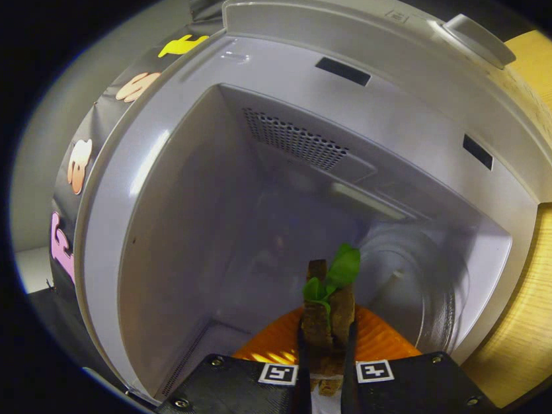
The spot at pixel <475, 270> sits 8 cm from the camera.
Between the spot at pixel <435, 154> and the spot at pixel <260, 266>, the one more in the foreground is the spot at pixel <435, 154>.
Looking through the camera, the spot at pixel <255, 343> is about 9 cm away.
The real-world distance between the spot at pixel <400, 148> and the spot at pixel <255, 343> is approximately 12 cm.
From the look of it, the spot at pixel <400, 148> is 8 cm from the camera.
From the look of it, the spot at pixel <476, 288> is 7 cm from the camera.
